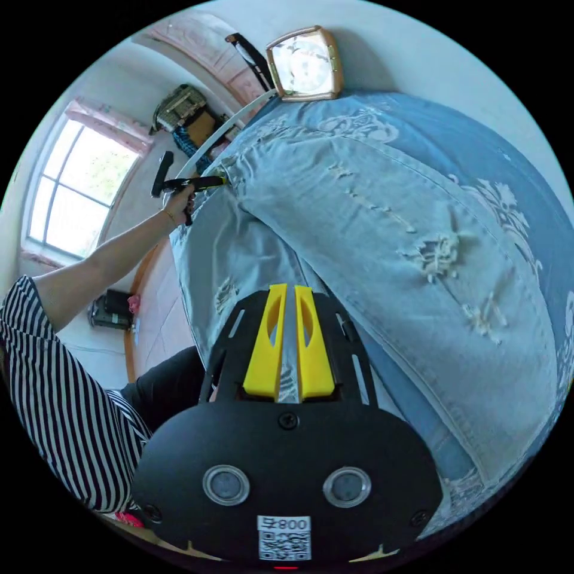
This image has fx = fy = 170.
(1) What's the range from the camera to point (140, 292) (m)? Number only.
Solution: 2.652
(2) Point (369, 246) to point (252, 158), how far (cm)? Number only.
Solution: 50.0
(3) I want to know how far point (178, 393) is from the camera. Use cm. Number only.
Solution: 33.8
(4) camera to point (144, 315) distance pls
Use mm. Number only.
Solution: 2342
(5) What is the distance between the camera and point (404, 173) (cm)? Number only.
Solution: 23.3
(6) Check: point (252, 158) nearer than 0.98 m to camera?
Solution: yep
